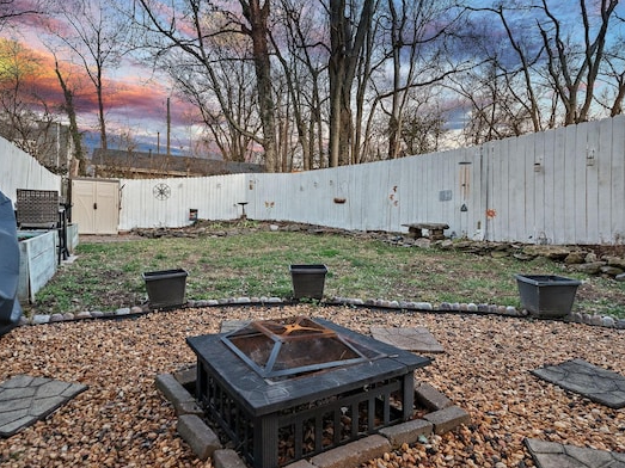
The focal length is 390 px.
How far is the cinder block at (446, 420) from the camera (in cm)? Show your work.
Opposite edges: (432, 424), (467, 412)
True size ≈ 15.6 cm
Size in pixels = √((467 − 432)² + (424 − 412)²) = 37 px
Distance = focal length × true size ÷ size in pixels = 390 × 15.6 ÷ 37 = 164.4 cm
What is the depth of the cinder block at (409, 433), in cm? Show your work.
Opposite edges: (387, 439), (432, 426)
True size ≈ 18.4 cm
Size in pixels = √((432 − 387)² + (439 − 426)²) = 47 px
Distance = focal length × true size ÷ size in pixels = 390 × 18.4 ÷ 47 = 152.7 cm
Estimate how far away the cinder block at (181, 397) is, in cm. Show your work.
Opposite edges: (161, 374), (191, 414)
True size ≈ 23.1 cm
Size in pixels = √((191 − 161)² + (414 − 374)²) = 50 px
Distance = focal length × true size ÷ size in pixels = 390 × 23.1 ÷ 50 = 180.2 cm
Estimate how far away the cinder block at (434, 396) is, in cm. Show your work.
Opposite edges: (416, 385), (443, 409)
True size ≈ 16.4 cm
Size in pixels = √((443 − 416)² + (409 − 385)²) = 36 px
Distance = focal length × true size ÷ size in pixels = 390 × 16.4 ÷ 36 = 177.7 cm
